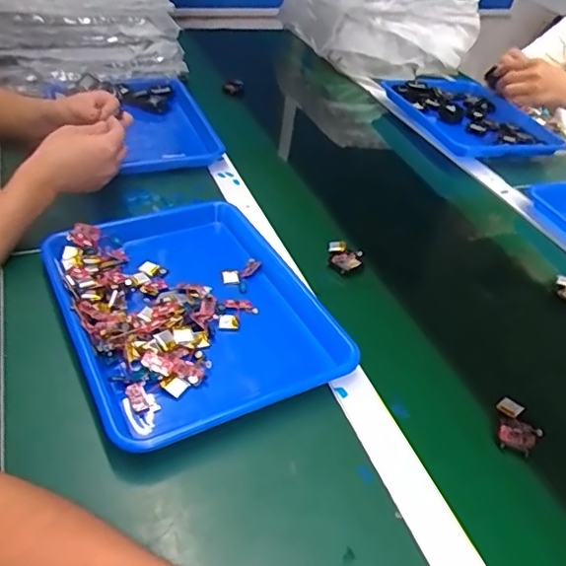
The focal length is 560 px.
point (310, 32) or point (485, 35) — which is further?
point (485, 35)

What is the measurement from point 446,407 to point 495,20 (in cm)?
206.2

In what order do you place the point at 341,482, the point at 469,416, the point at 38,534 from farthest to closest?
the point at 469,416, the point at 341,482, the point at 38,534

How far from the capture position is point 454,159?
0.943 m

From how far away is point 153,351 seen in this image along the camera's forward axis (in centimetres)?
52.9

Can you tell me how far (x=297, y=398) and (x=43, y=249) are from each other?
35.1 centimetres

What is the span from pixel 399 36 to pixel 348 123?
0.222 metres

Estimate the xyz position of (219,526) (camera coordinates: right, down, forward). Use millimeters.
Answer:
(-49, 188, 431)

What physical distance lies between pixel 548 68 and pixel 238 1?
1.377m

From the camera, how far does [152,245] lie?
700 mm

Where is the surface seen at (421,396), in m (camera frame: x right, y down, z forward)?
(0.136, 0.111, 0.544)

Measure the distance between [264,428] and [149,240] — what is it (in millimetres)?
318

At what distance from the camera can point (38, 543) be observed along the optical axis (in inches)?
13.78

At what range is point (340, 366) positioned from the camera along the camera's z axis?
0.535m

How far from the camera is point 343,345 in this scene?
54.2 cm

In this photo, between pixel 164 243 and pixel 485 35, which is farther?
pixel 485 35

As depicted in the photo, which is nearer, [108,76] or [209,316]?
[209,316]

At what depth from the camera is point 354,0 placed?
1.167 m

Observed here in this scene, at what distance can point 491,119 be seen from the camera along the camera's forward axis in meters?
1.063

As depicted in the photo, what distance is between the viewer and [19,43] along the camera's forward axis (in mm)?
993

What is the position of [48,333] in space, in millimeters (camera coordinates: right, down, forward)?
(-307, 67, 730)

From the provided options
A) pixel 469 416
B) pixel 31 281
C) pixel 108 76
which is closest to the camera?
pixel 469 416

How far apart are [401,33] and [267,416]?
107.3 cm
